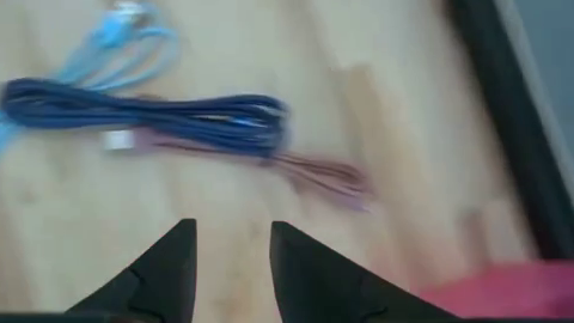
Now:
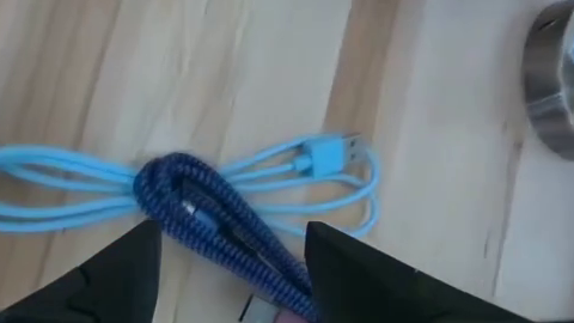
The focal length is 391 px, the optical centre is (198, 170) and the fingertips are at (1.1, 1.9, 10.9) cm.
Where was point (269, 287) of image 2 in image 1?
[112, 118]
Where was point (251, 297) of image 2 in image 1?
[104, 133]
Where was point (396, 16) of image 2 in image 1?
out of view
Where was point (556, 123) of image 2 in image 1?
out of view
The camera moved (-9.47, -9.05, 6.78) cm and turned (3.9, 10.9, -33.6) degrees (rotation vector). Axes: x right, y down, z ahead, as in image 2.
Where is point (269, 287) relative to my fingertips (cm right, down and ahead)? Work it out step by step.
In image 1: (112, 118)
Lens distortion: small
Without the rotation = (112, 118) rotated by (-3.9, -10.9, 33.6) degrees = (74, 79)
Shift in y = 79 - 287 = -208 px
Pixels from centre = 79 - 170 = -91 px
Depth = (focal length * move down - pixels from centre * move ahead) / shift = (391 * (-9.05) - (-91) * 6.78) / (-208) = (-3538.55 - (-616.98)) / (-208) = -2921.57 / (-208) = 14.0 cm
Right of the camera = (x - centre x) * depth / focal length = (269 - 198) * 14.0 / 391 = 2.5 cm
Down from the camera = (y - centre y) * depth / focal length = (287 - 170) * 14.0 / 391 = 4.2 cm
From the fingertips = (right, down, depth) - fingertips = (2.5, 4.2, 14.0) - (1.1, 1.9, 10.9) = (1.4, 2.3, 3.1) cm
Between the fingers? no
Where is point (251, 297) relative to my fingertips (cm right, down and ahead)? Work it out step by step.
In image 1: (104, 133)
Lens distortion: small
Without the rotation = (104, 133) rotated by (-3.9, -10.9, 33.6) degrees = (58, 87)
Shift in y = 87 - 297 = -210 px
Pixels from centre = 87 - 170 = -83 px
Depth = (focal length * move down - pixels from centre * move ahead) / shift = (391 * (-9.05) - (-83) * 6.78) / (-210) = (-3538.55 - (-562.74)) / (-210) = -2975.81 / (-210) = 14.2 cm
Right of the camera = (x - centre x) * depth / focal length = (251 - 198) * 14.2 / 391 = 1.9 cm
Down from the camera = (y - centre y) * depth / focal length = (297 - 170) * 14.2 / 391 = 4.6 cm
From the fingertips = (right, down, depth) - fingertips = (1.9, 4.6, 14.2) - (1.1, 1.9, 10.9) = (0.8, 2.7, 3.3) cm
Between the fingers? no
